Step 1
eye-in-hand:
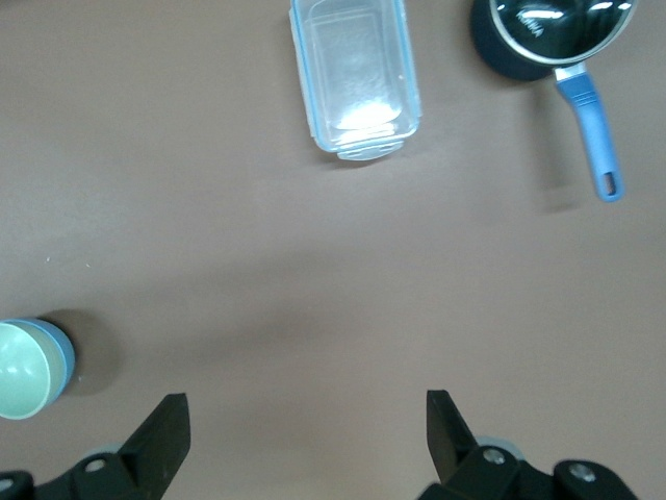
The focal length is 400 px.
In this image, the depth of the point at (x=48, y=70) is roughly 561 mm.
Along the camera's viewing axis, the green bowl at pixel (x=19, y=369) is 566 mm out.
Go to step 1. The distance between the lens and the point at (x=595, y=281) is 581 mm.
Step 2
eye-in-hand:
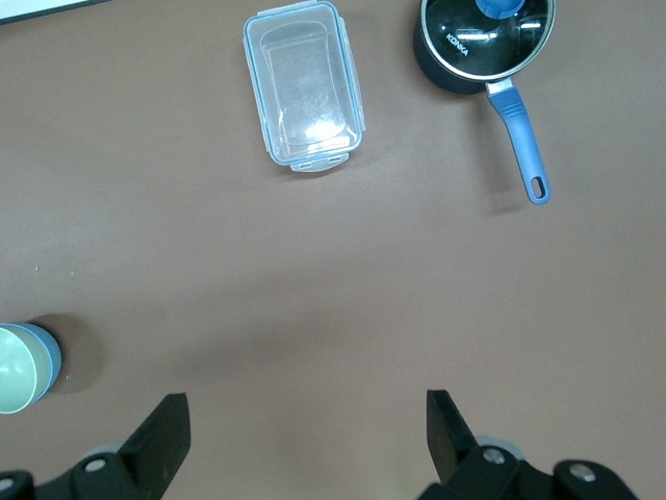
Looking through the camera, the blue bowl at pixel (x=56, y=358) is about 623 mm away.
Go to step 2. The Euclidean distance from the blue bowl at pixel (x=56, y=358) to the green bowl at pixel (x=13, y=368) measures 65 mm.
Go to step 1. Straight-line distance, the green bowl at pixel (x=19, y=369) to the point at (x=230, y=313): 304 mm.
